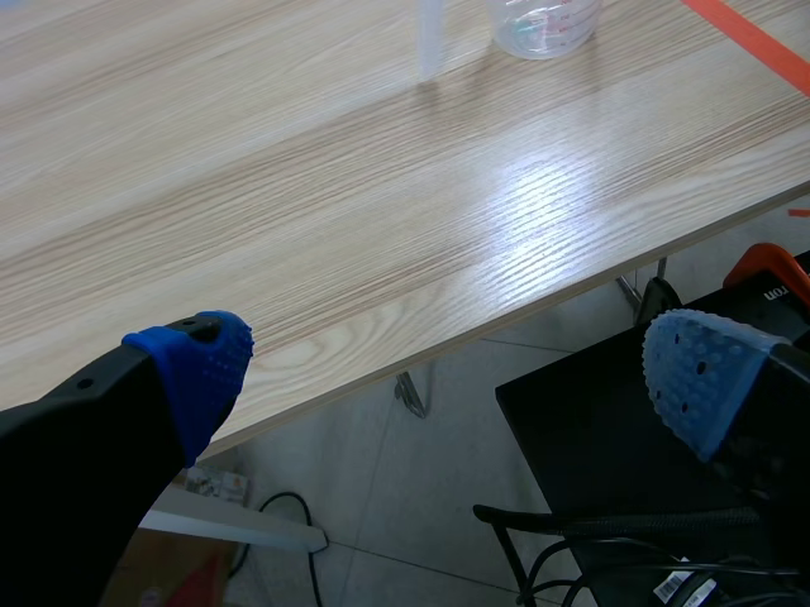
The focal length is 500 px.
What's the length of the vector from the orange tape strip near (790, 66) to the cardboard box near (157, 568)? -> approx. 38.4 inches
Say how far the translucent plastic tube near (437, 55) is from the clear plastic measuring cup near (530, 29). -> approx. 2.6 inches
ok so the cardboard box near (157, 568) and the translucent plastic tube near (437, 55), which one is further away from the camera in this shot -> the cardboard box
